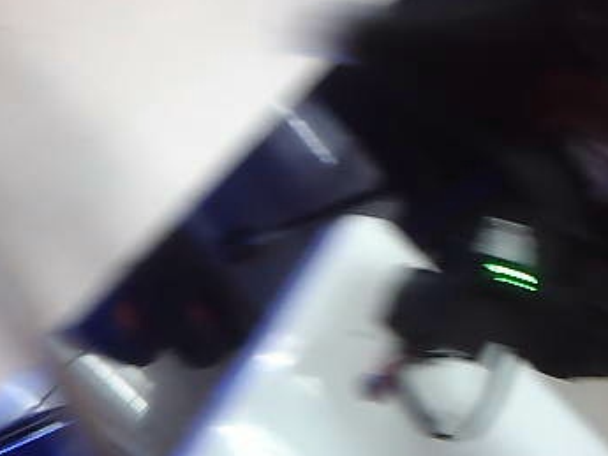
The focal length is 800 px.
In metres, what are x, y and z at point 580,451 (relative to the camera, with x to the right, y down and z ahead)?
(0.225, 0.182, 0.660)

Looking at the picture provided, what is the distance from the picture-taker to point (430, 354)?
56.6 centimetres

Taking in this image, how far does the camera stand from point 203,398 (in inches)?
51.83

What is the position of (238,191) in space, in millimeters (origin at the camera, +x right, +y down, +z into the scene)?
(-117, -67, 1429)

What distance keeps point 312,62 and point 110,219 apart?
200 millimetres

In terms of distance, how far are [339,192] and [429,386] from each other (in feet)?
3.256

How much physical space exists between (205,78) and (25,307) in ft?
0.619

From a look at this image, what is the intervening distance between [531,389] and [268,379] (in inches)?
9.65

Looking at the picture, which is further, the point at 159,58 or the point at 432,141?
the point at 432,141

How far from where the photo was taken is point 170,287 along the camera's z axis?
1.249 meters

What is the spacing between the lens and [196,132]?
1.670ft

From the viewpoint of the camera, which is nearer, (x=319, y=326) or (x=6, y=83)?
(x=6, y=83)

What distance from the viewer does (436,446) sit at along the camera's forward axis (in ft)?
1.889

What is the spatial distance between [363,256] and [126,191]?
0.188m

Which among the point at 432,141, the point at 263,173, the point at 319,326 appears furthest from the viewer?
the point at 263,173

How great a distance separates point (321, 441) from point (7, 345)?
8.30 inches

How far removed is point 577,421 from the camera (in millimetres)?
667

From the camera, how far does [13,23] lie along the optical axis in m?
0.452

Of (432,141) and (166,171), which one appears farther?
(432,141)

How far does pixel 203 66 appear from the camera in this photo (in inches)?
20.55

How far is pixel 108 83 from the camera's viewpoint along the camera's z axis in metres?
0.479

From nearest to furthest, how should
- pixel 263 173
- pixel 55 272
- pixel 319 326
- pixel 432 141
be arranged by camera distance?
1. pixel 55 272
2. pixel 319 326
3. pixel 432 141
4. pixel 263 173

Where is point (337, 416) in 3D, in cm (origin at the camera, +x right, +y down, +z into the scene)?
(2.2, 12.6, 53.4)
